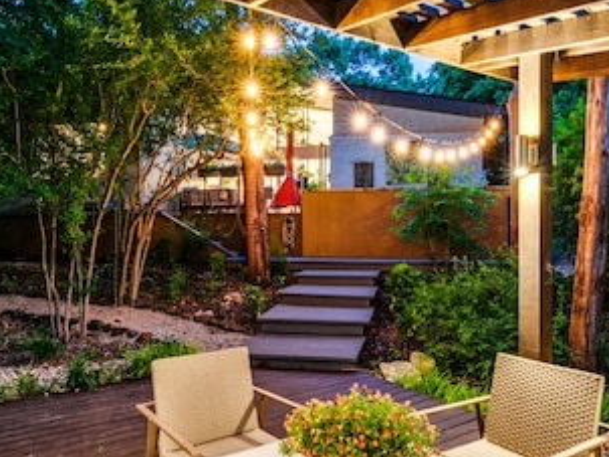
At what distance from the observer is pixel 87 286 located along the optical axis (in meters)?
6.22

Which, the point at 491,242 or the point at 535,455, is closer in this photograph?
the point at 535,455

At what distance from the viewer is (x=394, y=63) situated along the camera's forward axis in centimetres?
2291

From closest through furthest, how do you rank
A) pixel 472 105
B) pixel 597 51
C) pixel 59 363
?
pixel 597 51
pixel 59 363
pixel 472 105

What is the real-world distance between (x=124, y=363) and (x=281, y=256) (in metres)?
4.23

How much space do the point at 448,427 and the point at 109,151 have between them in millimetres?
4486

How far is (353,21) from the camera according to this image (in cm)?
305

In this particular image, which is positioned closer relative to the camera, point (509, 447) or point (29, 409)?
point (509, 447)

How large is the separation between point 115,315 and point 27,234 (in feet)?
16.3

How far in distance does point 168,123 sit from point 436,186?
149 inches

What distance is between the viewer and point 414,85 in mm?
22303

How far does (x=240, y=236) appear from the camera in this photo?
33.6 ft

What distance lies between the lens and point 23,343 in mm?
5962

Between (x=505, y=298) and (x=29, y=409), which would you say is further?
(x=505, y=298)

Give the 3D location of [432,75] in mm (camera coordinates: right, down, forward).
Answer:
(4831, -5718, 19936)

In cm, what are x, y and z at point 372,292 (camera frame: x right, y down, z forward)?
(90, 84, 696)

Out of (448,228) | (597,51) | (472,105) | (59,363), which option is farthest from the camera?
(472,105)

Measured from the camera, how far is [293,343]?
5.91m

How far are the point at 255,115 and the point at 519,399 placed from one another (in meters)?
4.74

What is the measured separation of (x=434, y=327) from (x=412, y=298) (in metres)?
0.93

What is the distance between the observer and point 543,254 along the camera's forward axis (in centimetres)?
338

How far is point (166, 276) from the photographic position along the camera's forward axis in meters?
9.14

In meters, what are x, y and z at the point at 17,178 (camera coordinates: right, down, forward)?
(-2.89, -0.51, 5.51)
